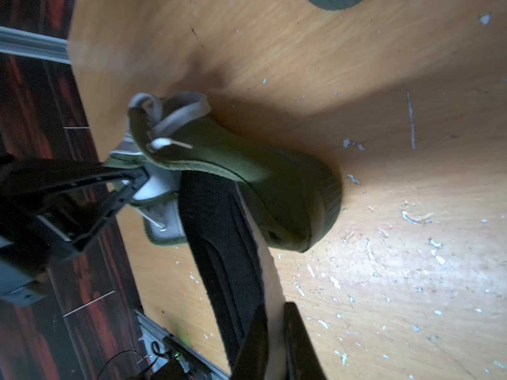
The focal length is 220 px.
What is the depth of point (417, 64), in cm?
12.3
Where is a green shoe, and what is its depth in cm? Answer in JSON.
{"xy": [289, 186], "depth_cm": 14.7}
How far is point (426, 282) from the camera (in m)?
0.14
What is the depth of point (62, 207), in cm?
16.5
